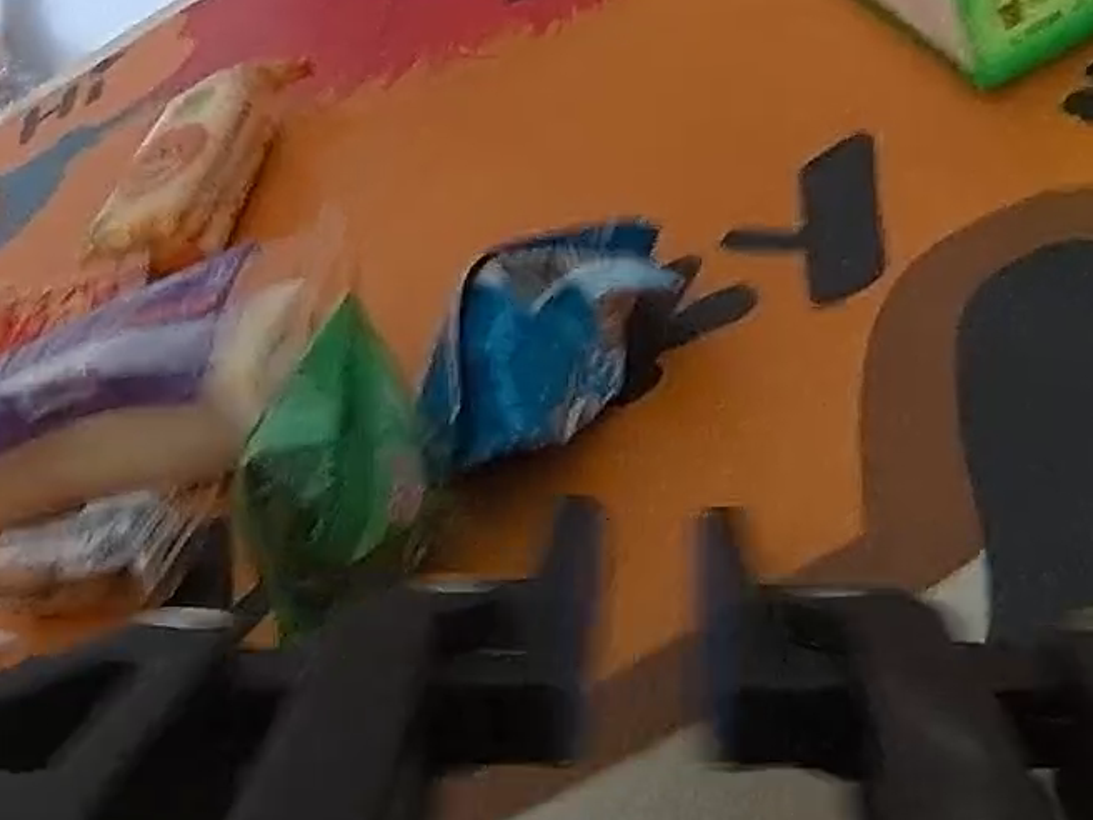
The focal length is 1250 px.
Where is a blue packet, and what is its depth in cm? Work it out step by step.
Position in the image: (527, 364)
Edges: (514, 242), (575, 433)
Size in the image = √((575 - 514)² + (433 - 242)²) = 201 px
True size ≈ 3.3 cm
Depth = focal length · true size / size in the image = 1250 · 3.3 / 201 = 20.5 cm
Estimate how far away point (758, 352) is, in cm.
21.8
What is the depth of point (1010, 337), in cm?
19.8
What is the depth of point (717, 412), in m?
0.211
